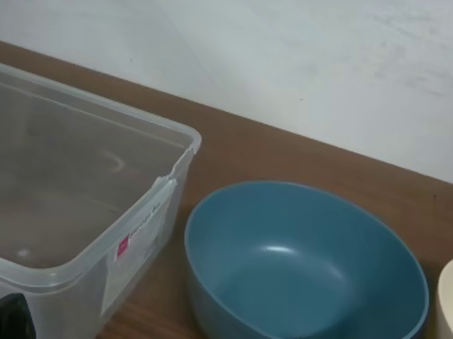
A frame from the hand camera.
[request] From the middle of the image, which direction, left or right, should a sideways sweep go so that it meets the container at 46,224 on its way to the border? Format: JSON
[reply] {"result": "left"}
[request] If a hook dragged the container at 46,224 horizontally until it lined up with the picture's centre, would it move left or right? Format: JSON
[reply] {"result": "right"}
